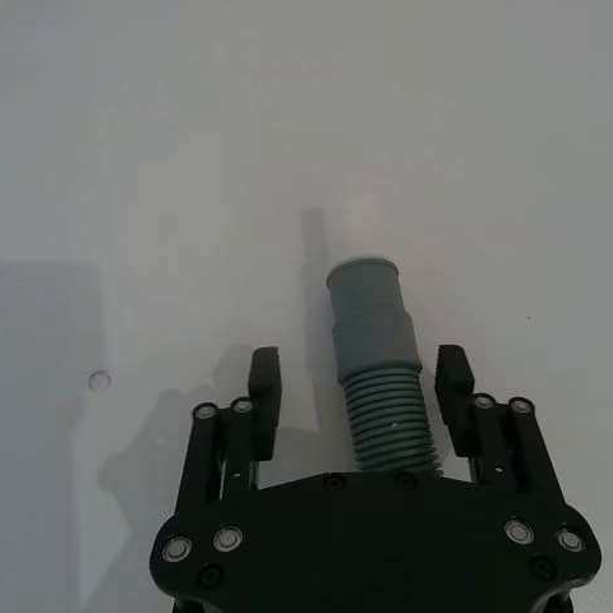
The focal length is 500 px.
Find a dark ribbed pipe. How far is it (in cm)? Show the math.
Pixel: (382, 415)
Endpoints: (337, 376), (420, 361)
Size in pixels = sqrt((420 - 337)^2 + (376 - 361)^2) = 84 px
Real size: about 2.7 cm
Distance from the camera = focal length * real size / size in pixels = 500 * 2.7 / 84 = 16.1 cm
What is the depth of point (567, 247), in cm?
19.9
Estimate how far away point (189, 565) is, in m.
0.096
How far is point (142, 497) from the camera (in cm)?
15.9
